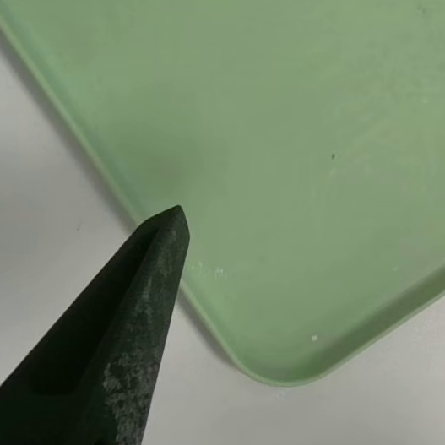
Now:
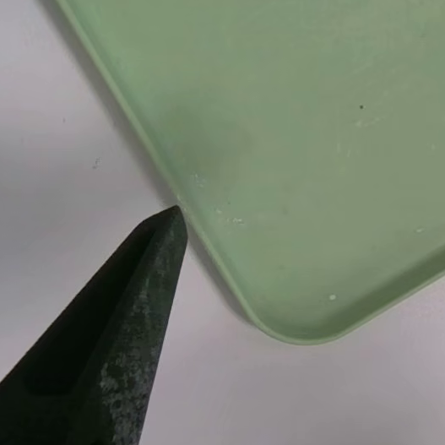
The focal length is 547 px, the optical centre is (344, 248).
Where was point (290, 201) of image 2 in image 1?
[267, 248]
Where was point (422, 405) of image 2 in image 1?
[407, 434]
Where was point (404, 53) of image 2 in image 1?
[370, 99]
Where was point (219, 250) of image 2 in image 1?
[201, 299]
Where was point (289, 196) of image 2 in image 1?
[266, 243]
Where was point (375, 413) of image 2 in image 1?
out of view
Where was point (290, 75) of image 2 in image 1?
[260, 128]
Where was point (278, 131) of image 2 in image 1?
[251, 182]
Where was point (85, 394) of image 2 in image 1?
on the gripper
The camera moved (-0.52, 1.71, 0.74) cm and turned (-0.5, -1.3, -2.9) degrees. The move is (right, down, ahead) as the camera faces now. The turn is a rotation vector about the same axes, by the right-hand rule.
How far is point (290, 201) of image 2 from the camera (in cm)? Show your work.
Match in image 1: (267, 248)
Lens distortion: small
Without the rotation = (267, 248) rotated by (0.5, 1.3, 2.9) degrees = (280, 240)
Shift in y = 240 - 201 = 39 px
Pixels from centre = 240 - 248 = -8 px
Depth = (focal length × move down - pixels from centre × move ahead) / shift = (547 × 1.71 - (-8) × 0.74) / 39 = (935.37 - (-5.92)) / 39 = 941.29 / 39 = 24.1 cm
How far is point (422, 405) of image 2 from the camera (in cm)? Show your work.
Match in image 1: (407, 434)
Lens distortion: small
Without the rotation = (407, 434) rotated by (0.5, 1.3, 2.9) degrees = (410, 432)
Shift in y = 432 - 405 = 27 px
Pixels from centre = 432 - 248 = 184 px
Depth = (focal length × move down - pixels from centre × move ahead) / shift = (547 × 1.71 - 184 × 0.74) / 27 = (935.37 - 136.16) / 27 = 799.21 / 27 = 29.6 cm
